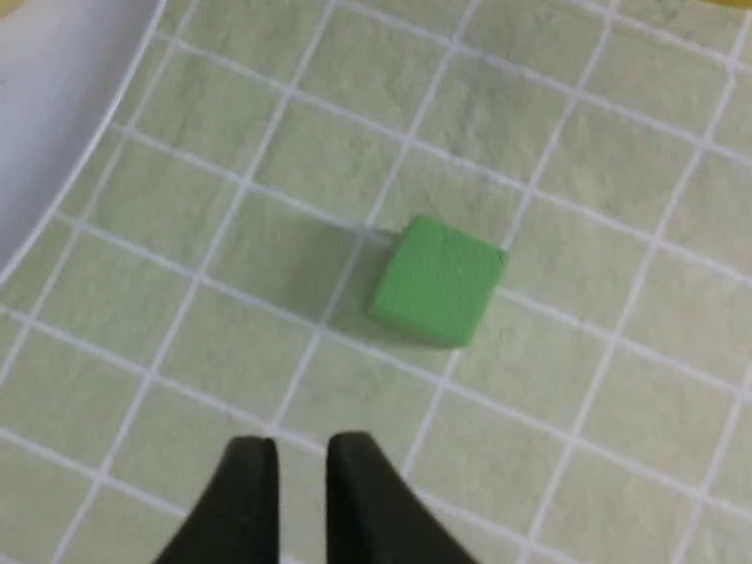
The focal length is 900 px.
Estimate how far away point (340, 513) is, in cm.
10.5
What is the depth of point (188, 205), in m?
0.333
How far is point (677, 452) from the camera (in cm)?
31.6
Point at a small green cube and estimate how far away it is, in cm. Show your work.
Pixel: (437, 282)
Edges: (389, 262), (486, 306)
Span in the image = sqrt((486 - 389)**2 + (306 - 262)**2) = 107 px
Actual span ~ 3.4 cm
Distance = focal length * actual span / span in the image = 900 * 3.4 / 107 = 28.6 cm
